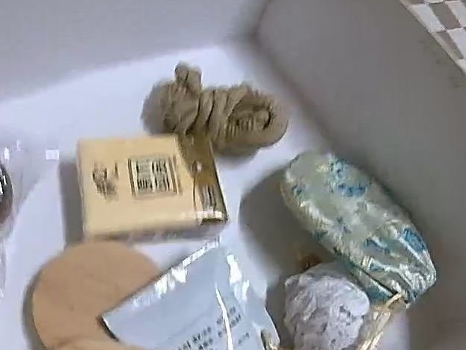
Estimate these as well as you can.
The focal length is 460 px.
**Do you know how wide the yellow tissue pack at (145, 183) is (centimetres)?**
7.2 cm

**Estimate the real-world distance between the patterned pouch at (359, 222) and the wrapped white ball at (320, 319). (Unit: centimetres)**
6.9 cm

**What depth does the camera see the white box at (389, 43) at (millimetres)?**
225 mm

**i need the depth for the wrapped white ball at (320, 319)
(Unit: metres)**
0.209 m

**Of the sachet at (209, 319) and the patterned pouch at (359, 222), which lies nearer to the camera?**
the sachet

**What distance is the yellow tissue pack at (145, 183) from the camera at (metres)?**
0.232 m

